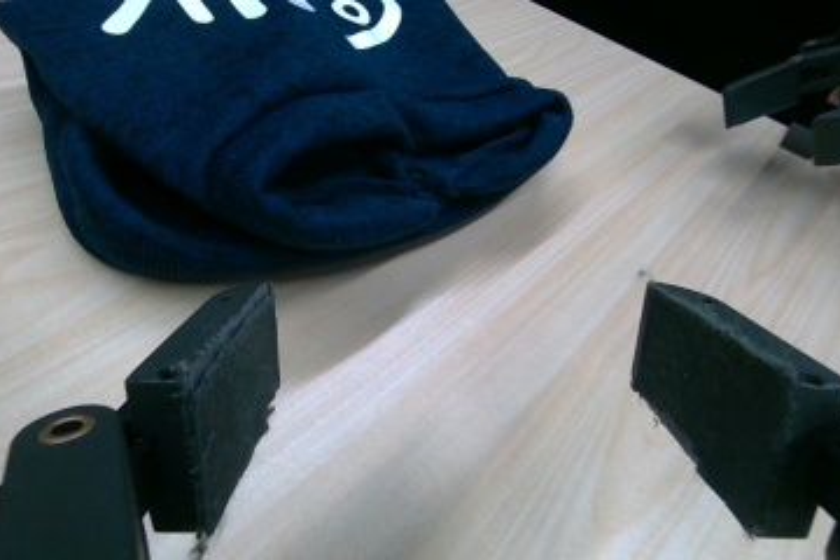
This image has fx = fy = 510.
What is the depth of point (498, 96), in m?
0.223
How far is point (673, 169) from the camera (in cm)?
28.8
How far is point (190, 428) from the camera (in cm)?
6.5
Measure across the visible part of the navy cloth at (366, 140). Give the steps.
Physical size ≈ 19.8 cm
Endpoints: (45, 140), (563, 140)
Size in the image = 563 − 45 = 518 px
